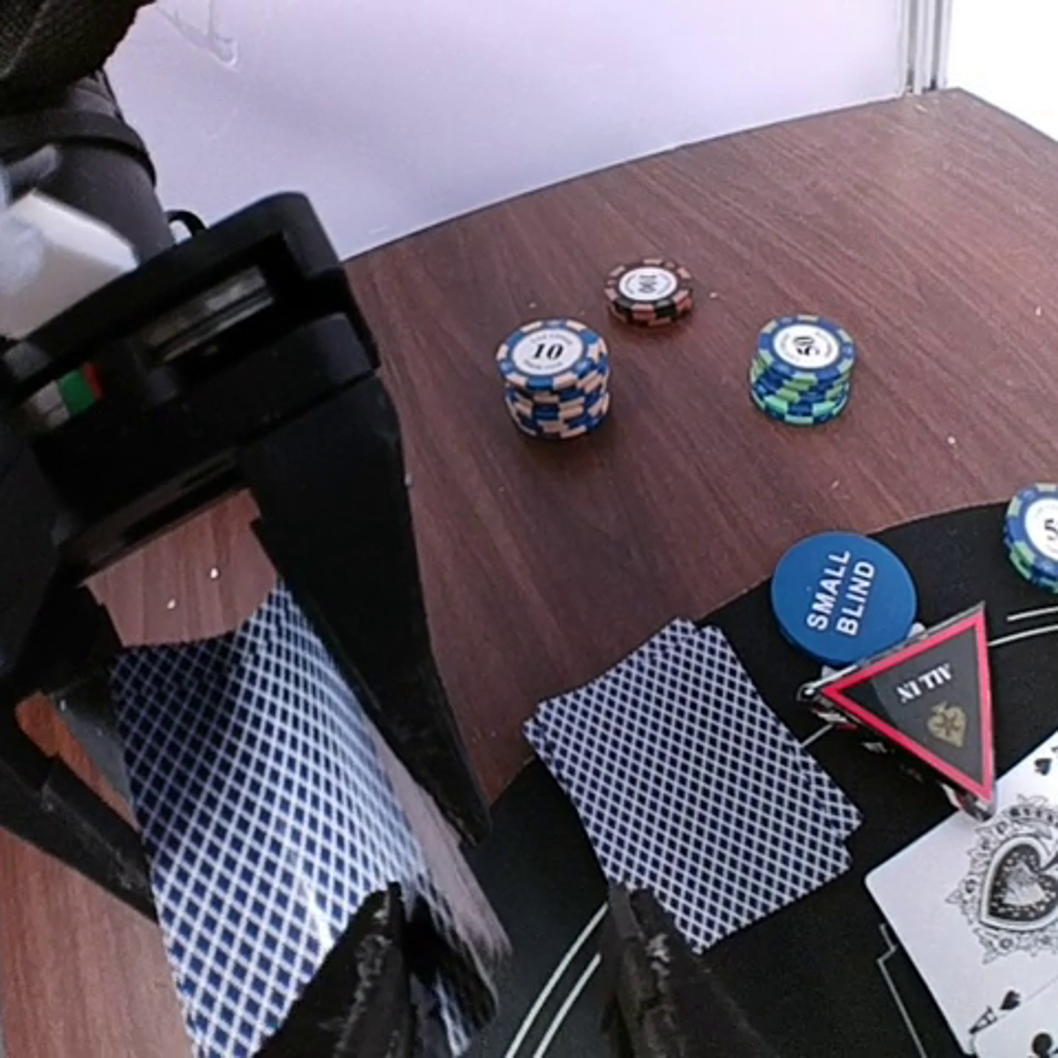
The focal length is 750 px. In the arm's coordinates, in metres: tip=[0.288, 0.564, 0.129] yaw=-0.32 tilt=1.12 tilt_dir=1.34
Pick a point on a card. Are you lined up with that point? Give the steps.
Card: at (997, 904)
Going straight down, the gripper lands at: (586, 982)
Gap right in the picture ~ 0.115 m
Gap up in the picture ~ 0.002 m
Picture right, in the arm's axes = (cos(yaw), sin(yaw)) = (cos(-0.32), sin(-0.32)) = (0.949, -0.315)
Picture up, in the arm's axes = (-sin(yaw), cos(yaw)) = (0.315, 0.949)
Move = gap right * picture right + gap up * picture up = 0.115 * (0.949, -0.315) + 0.002 * (0.315, 0.949) = (0.110, -0.034) m
Goal = tip + move = (0.288, 0.564) + (0.110, -0.034) = (0.398, 0.530) m
Length of the move = sqrt(0.110**2 + (-0.034)**2) = 0.115 m
Lined up (within 0.02 m)? 0.115 >= 0.02, so no
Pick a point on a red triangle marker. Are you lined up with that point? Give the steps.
Red triangle marker: at (922, 695)
Going straight down, the gripper lands at: (586, 982)
Gap right in the picture ~ 0.104 m
Gap up in the picture ~ 0.066 m
Picture right, in the arm's axes = (cos(yaw), sin(yaw)) = (cos(-0.32), sin(-0.32)) = (0.949, -0.315)
Picture up, in the arm's axes = (-sin(yaw), cos(yaw)) = (0.315, 0.949)
Move = gap right * picture right + gap up * picture up = 0.104 * (0.949, -0.315) + 0.066 * (0.315, 0.949) = (0.119, 0.030) m
Goal = tip + move = (0.288, 0.564) + (0.119, 0.030) = (0.407, 0.594) m
Length of the move = sqrt(0.119**2 + 0.030**2) = 0.123 m
Lined up (within 0.02 m)? 0.123 >= 0.02, so no
